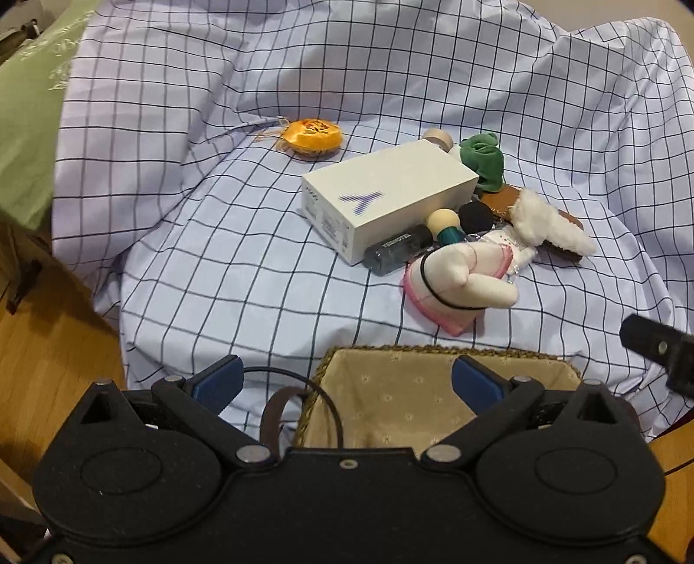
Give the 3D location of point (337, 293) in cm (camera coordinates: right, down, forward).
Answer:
(-1.1, 0.8, 27.6)

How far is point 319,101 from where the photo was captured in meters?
0.455

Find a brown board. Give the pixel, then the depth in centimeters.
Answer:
[498, 200], 35.4 centimeters

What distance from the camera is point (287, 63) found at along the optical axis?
0.403m

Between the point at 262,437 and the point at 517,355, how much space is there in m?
0.218

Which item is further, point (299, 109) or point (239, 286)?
point (299, 109)

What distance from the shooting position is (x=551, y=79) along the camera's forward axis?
1.173 feet

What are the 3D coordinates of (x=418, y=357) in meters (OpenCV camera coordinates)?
(0.056, 0.060, 0.255)

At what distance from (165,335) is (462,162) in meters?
0.377

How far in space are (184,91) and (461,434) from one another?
0.459 metres

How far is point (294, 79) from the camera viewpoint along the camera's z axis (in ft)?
1.362

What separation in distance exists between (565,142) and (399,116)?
29.0 cm

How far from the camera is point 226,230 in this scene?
324mm

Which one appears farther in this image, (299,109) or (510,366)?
(299,109)

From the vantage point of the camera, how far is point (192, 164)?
1.176ft

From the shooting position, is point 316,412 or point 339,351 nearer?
point 316,412

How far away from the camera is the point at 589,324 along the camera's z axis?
27.6cm

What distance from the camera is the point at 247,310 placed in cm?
27.0
